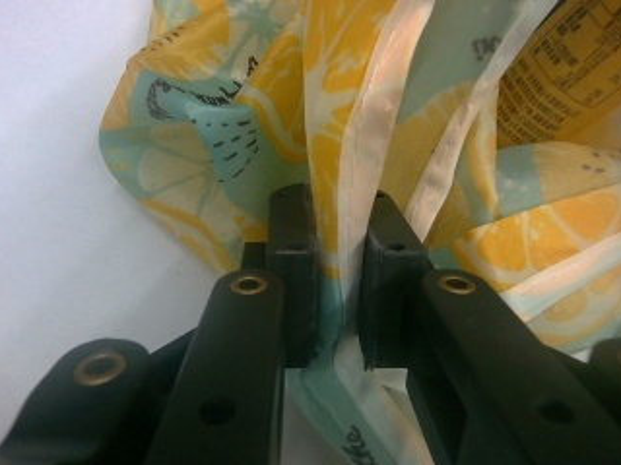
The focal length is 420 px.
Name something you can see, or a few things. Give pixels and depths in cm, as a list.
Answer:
- lemon-print teal cloth bag (276,124): 9.2 cm

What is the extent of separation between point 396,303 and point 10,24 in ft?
0.488

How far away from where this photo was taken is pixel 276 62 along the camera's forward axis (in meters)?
0.089

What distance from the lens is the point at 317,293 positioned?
8.2cm

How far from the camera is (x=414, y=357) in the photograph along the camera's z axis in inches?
3.04

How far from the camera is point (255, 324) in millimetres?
63

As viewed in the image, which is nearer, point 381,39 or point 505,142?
point 381,39

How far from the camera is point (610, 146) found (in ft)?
0.363

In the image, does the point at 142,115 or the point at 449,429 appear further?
the point at 142,115

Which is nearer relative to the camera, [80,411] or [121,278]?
[80,411]

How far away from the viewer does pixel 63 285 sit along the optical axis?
0.112 metres

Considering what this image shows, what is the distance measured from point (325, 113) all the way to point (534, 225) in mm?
49

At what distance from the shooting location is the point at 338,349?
0.083 meters

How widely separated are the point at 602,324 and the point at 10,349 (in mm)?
142

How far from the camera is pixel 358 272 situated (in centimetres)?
8.2

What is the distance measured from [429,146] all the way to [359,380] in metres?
0.049

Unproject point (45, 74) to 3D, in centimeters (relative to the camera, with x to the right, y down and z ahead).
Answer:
(-8.4, -5.0, 12.9)

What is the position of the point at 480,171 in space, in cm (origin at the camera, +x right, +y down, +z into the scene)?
(3.4, -1.2, 8.6)
